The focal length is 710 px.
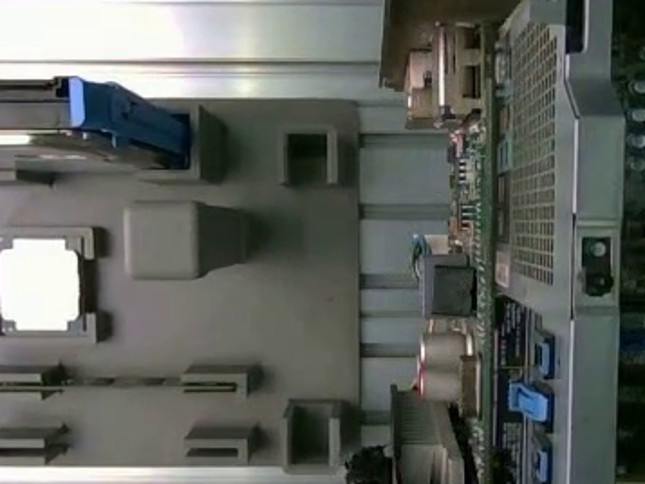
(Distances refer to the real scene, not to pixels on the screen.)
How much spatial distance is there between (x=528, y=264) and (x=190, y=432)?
0.21m

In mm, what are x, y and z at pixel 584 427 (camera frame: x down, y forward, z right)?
(63, 233, 89)

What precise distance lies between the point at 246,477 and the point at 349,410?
73mm

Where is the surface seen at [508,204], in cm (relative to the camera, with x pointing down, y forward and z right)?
(-1.9, 35.2, 9.3)

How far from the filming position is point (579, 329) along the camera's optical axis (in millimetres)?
232

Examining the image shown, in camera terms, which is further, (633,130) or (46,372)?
(46,372)

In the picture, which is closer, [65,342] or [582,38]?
[582,38]

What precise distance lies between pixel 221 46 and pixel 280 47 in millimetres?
34

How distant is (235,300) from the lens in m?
0.41

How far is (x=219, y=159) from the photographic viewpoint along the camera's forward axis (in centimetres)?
40.2

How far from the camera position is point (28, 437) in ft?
1.30

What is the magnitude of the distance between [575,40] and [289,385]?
247mm

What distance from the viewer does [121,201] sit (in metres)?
0.41

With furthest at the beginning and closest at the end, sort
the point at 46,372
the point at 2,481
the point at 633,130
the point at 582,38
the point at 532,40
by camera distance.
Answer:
1. the point at 2,481
2. the point at 46,372
3. the point at 633,130
4. the point at 532,40
5. the point at 582,38

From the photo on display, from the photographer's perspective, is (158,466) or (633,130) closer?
(633,130)

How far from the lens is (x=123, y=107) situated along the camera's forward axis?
281mm

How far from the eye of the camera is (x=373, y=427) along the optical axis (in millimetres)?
408

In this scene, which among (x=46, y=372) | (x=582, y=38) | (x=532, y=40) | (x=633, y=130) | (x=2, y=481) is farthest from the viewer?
(x=2, y=481)

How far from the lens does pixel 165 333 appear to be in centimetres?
41.2

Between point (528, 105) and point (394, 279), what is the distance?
0.446 feet

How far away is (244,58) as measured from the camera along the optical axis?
409mm

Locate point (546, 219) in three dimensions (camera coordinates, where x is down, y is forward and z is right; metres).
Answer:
(-0.009, 0.270, 0.087)

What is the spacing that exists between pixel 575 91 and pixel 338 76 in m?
0.19
